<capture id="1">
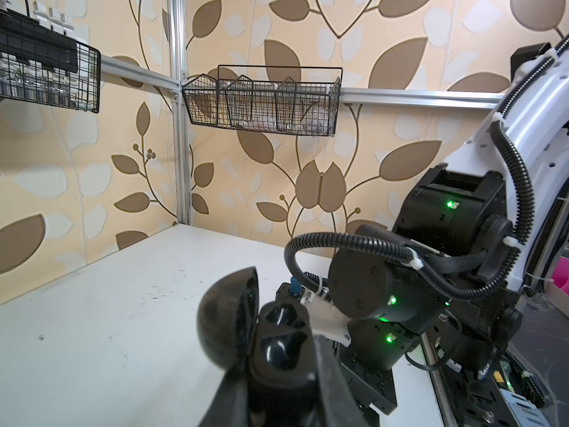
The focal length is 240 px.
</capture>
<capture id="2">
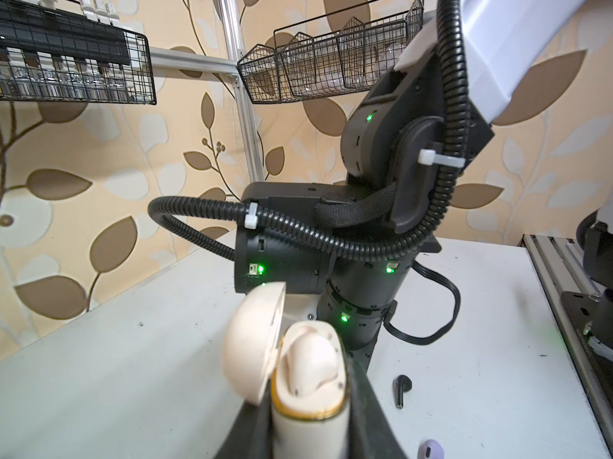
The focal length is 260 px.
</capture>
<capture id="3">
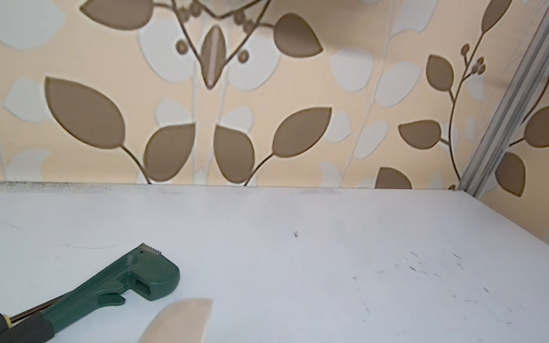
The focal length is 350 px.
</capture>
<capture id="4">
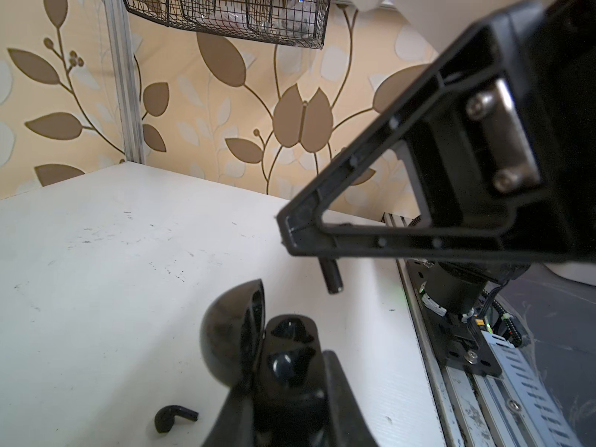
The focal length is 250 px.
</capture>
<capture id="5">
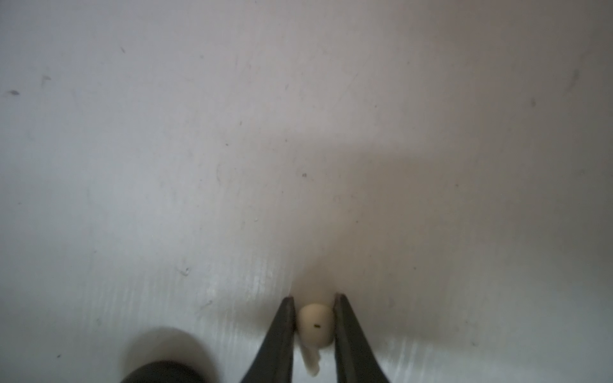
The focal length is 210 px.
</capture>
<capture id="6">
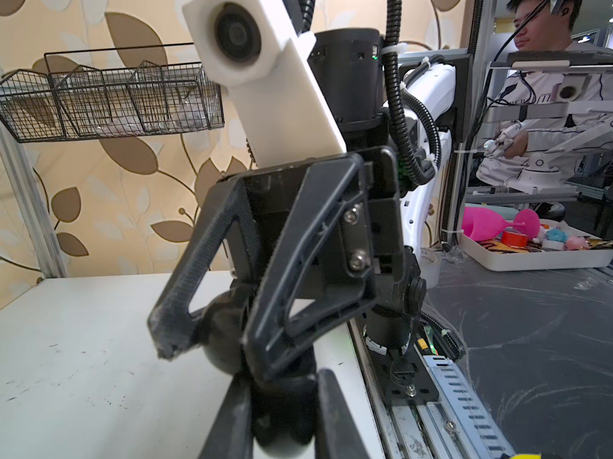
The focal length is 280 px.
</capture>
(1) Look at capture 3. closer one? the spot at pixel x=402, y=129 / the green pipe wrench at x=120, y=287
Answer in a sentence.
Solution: Of the green pipe wrench at x=120, y=287 and the spot at pixel x=402, y=129, the one nearer the lens is the green pipe wrench at x=120, y=287.
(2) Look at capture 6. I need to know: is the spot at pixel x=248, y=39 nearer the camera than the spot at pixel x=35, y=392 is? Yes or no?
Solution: Yes
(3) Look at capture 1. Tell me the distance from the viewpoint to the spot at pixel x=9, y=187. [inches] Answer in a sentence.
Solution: The spot at pixel x=9, y=187 has a depth from the camera of 16.7 in.
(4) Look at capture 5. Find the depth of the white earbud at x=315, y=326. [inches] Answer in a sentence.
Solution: Looking through the camera, the white earbud at x=315, y=326 is about 3.5 in away.
